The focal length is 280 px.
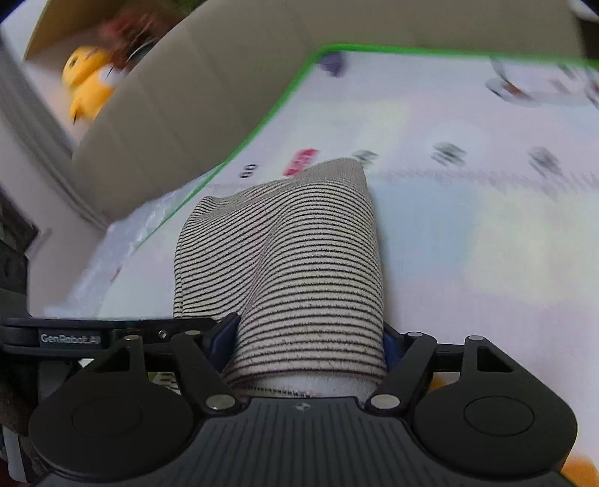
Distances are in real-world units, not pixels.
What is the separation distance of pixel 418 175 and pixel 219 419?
8.99 inches

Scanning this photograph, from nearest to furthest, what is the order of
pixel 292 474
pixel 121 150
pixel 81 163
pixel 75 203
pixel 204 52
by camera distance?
pixel 292 474 → pixel 204 52 → pixel 121 150 → pixel 81 163 → pixel 75 203

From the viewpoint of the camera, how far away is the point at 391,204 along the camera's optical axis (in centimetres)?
21.2

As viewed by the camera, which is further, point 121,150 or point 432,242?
point 121,150

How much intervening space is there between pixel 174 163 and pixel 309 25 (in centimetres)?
44.8

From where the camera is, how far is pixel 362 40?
33.5 cm

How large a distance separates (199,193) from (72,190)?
1.48 metres

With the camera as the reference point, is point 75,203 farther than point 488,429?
Yes

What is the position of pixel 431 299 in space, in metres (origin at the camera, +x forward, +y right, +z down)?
(0.146, 0.072, 0.025)

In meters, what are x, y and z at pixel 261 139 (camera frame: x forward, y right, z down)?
(0.424, -0.068, -0.189)

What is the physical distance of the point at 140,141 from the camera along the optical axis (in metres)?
0.58

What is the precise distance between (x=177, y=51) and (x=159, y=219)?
0.36 metres

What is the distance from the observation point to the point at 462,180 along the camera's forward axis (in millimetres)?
190

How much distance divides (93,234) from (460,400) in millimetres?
1936

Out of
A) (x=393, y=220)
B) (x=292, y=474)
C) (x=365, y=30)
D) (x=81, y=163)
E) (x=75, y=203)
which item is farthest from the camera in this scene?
(x=75, y=203)

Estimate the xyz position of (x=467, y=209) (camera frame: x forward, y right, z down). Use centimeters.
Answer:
(17.2, 11.6, -3.3)

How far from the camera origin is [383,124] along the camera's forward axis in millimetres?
300

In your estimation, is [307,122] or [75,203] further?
[75,203]

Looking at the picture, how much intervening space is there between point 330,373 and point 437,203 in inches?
6.14

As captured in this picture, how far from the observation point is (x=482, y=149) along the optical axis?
0.20m

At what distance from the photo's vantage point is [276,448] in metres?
0.04

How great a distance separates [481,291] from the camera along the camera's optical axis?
13.3cm

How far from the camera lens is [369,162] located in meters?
0.27
